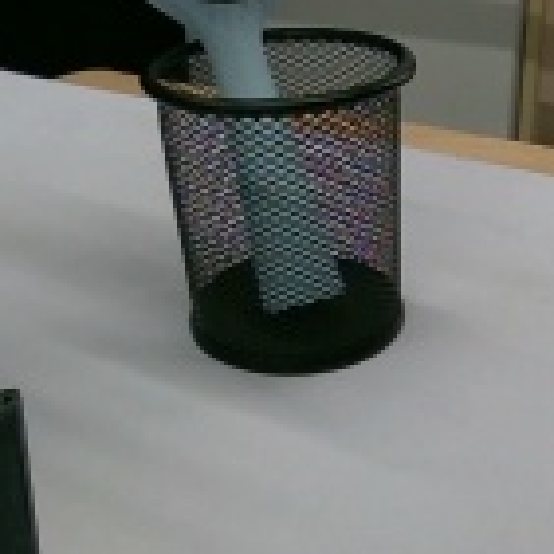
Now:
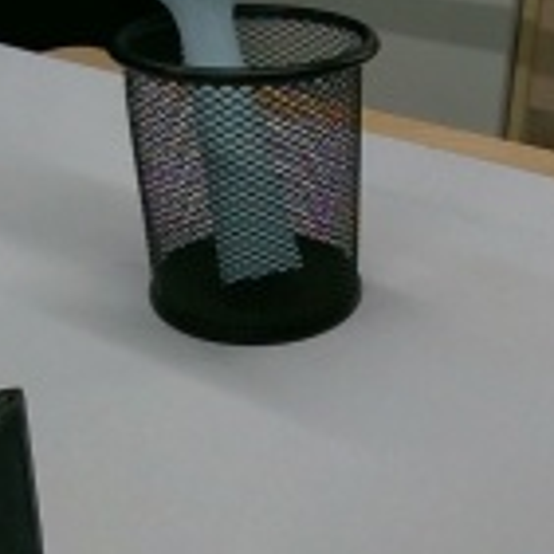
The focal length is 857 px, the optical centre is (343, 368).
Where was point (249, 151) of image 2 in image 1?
[290, 181]
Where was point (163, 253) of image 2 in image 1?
[202, 286]
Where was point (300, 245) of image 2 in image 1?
[344, 272]
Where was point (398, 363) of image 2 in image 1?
[448, 386]
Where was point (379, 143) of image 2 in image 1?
[410, 160]
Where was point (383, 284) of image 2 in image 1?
[423, 304]
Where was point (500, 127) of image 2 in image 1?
[511, 126]
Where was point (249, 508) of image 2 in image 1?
[312, 548]
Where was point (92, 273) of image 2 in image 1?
[129, 306]
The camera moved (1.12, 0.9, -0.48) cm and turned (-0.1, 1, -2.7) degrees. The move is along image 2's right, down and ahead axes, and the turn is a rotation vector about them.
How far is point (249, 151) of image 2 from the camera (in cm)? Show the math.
In image 1: (290, 181)
Lens distortion: small
Without the rotation = (290, 181) rotated by (0.1, -1, 2.7) degrees = (284, 177)
Shift in x = 284 - 249 = 35 px
Pixels from centre = 284 - 343 = -59 px
Depth = (focal length · move right - pixels from centre · move ahead) / shift = (857 · 1.12 - (-59) · (-0.48)) / 35 = (959.84 - 28.32) / 35 = 931.52 / 35 = 26.6 cm
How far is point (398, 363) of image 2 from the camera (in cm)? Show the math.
In image 1: (448, 386)
Lens distortion: small
Without the rotation = (448, 386) rotated by (0.1, -1, 2.7) degrees = (432, 389)
Shift in x = 432 - 398 = 34 px
Pixels from centre = 432 - 343 = 89 px
Depth = (focal length · move right - pixels from centre · move ahead) / shift = (857 · 1.12 - 89 · (-0.48)) / 34 = (959.84 - (-42.72)) / 34 = 1002.56 / 34 = 29.5 cm
